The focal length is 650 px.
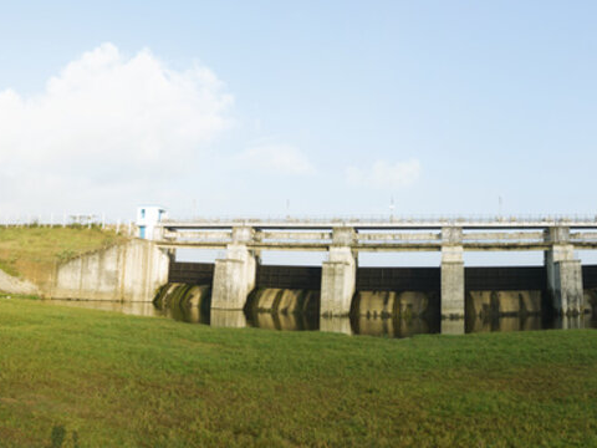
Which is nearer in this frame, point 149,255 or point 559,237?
point 559,237

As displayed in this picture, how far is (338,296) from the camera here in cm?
5793

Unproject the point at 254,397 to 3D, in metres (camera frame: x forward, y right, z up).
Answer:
(16.28, -0.97, -4.23)

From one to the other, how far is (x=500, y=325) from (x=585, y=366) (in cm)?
3211

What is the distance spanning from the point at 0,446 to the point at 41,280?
184 feet

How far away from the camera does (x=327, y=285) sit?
58.5 metres

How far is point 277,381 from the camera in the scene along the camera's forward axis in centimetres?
1849

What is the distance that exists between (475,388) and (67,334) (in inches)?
657

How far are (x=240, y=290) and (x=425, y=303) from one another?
679 inches

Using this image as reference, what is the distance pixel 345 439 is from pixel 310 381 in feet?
20.5

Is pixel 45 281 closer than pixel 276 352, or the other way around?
pixel 276 352

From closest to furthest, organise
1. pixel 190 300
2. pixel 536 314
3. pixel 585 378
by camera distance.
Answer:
pixel 585 378 < pixel 536 314 < pixel 190 300

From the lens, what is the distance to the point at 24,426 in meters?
12.9

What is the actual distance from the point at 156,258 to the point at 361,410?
5609 centimetres

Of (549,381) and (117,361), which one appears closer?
(549,381)

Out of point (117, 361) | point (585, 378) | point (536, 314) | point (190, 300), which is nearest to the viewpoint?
point (585, 378)

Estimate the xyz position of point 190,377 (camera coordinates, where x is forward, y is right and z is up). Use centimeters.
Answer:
(1889, -284, -428)

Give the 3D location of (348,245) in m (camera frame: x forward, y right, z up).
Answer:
(59.96, 4.91, -2.03)

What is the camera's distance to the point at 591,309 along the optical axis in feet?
180

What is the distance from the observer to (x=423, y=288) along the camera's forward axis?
61.4 m

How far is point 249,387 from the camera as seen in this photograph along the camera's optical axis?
57.6ft

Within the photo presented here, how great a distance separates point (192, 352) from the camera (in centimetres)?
2371

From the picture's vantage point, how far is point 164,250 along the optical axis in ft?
231
